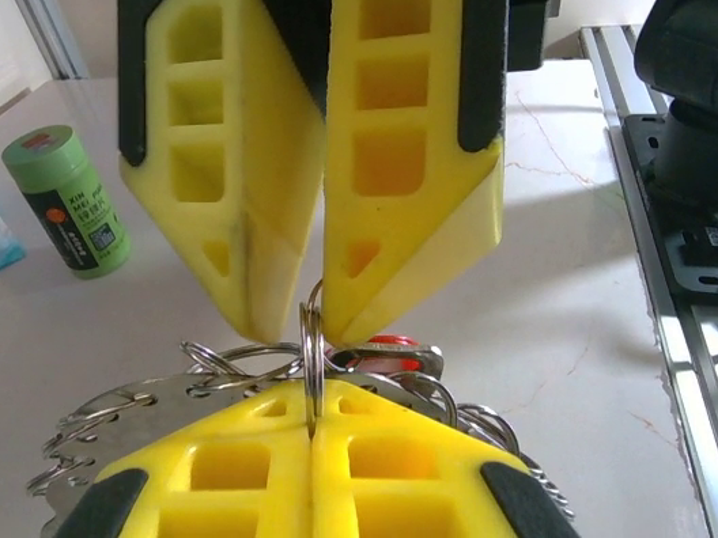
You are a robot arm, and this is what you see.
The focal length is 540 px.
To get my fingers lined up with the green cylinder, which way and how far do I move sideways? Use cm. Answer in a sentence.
The side-to-side move that centers the gripper on the green cylinder is 17.0 cm left.
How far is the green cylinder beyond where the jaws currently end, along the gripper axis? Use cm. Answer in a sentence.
The green cylinder lies ahead of the gripper tips, along the gripper axis, by 25.4 cm.
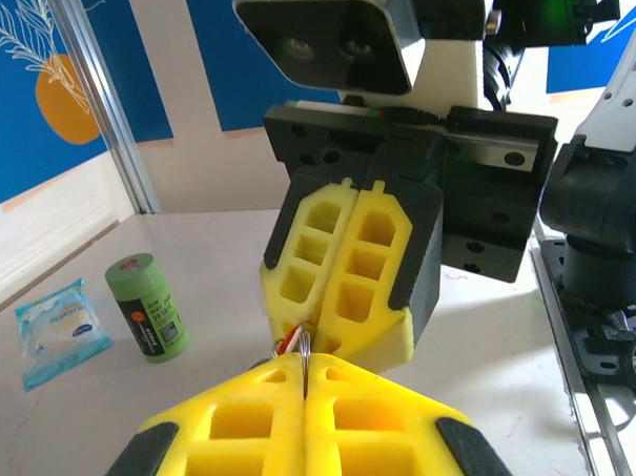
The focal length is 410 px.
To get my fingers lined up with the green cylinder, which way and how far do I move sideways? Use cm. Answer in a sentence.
The side-to-side move that centers the gripper on the green cylinder is 15.9 cm left.
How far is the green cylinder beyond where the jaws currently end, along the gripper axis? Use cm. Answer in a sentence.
The green cylinder lies ahead of the gripper tips, along the gripper axis, by 25.7 cm.
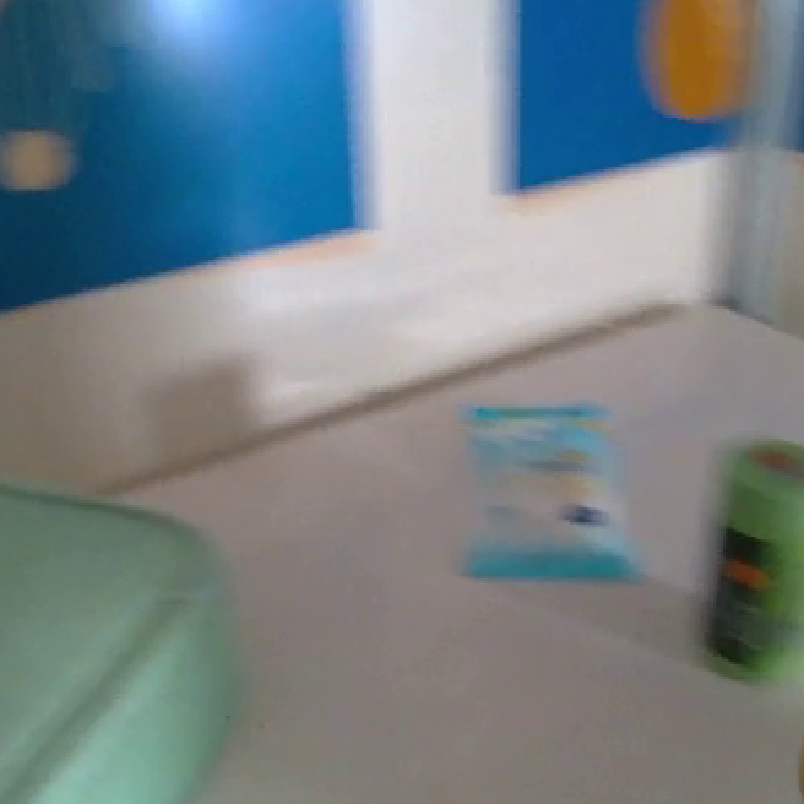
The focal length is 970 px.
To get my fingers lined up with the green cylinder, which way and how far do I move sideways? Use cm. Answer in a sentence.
The side-to-side move that centers the gripper on the green cylinder is 17.8 cm right.
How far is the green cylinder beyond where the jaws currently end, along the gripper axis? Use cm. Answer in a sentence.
The green cylinder lies ahead of the gripper tips, along the gripper axis, by 27.9 cm.
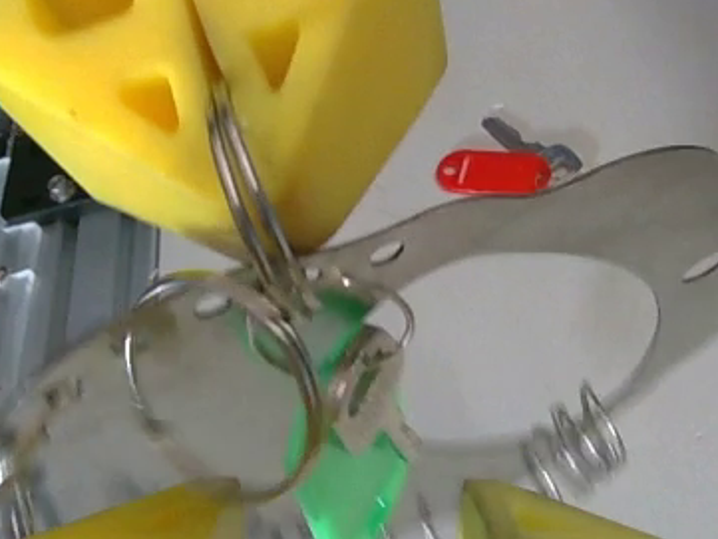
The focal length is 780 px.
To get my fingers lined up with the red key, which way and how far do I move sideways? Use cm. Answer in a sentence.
The side-to-side move that centers the gripper on the red key is 5.0 cm right.
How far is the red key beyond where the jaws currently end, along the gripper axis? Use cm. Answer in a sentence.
The red key lies ahead of the gripper tips, along the gripper axis, by 24.1 cm.
